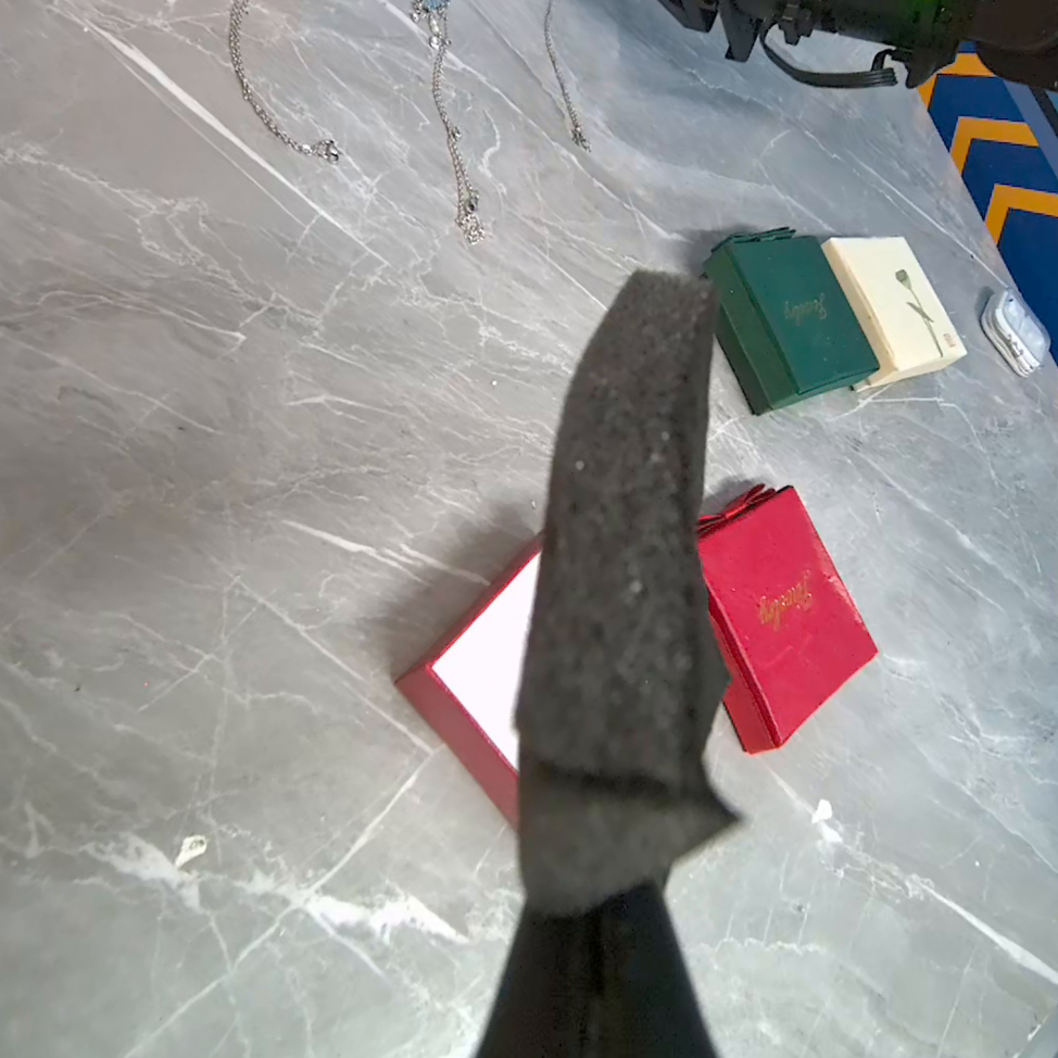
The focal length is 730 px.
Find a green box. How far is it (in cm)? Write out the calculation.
Pixel: (790, 330)
Edge pixels: (743, 235), (818, 393)
Span in the image = √((818 - 743)² + (393 - 235)²) = 175 px
Actual span ≈ 9.0 cm
Distance = focal length × actual span / span in the image = 730 × 9.0 / 175 = 37.5 cm
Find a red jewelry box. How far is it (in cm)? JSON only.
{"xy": [790, 625], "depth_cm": 32.5}
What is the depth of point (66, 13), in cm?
27.6
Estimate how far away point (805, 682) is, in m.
0.317
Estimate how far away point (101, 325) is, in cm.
24.0
